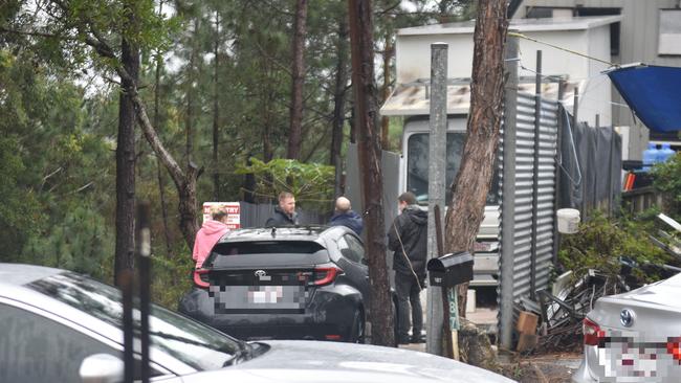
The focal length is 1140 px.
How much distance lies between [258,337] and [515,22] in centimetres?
952

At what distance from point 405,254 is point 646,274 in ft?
8.45

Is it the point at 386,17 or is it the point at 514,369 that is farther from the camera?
the point at 386,17

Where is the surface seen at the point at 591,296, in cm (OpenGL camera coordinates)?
(267, -112, -1211)

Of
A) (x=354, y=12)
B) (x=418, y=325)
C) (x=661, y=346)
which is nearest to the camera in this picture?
(x=661, y=346)

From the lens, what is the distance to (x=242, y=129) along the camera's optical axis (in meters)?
33.6

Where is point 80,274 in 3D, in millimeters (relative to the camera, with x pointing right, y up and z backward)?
(-1367, -437, -5965)

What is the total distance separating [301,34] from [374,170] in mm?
16397

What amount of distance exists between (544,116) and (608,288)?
2.52m

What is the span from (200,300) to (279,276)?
848 millimetres

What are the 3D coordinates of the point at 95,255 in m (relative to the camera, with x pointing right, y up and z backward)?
(-6.52, -1.72, -30.27)

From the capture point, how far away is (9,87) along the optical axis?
70.1ft

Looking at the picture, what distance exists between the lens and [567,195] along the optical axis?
47.8ft

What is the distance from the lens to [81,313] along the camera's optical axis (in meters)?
4.96

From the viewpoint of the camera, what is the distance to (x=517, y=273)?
12.5 m

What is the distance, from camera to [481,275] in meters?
15.7

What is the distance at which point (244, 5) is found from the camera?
30359mm

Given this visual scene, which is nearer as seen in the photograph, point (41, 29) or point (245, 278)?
point (245, 278)

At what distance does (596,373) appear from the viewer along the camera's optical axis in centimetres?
727

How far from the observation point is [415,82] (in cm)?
1662

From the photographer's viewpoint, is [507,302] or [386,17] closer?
[507,302]

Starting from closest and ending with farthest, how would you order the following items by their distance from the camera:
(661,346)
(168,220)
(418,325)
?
(661,346) < (418,325) < (168,220)

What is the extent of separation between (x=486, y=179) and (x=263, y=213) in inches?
453
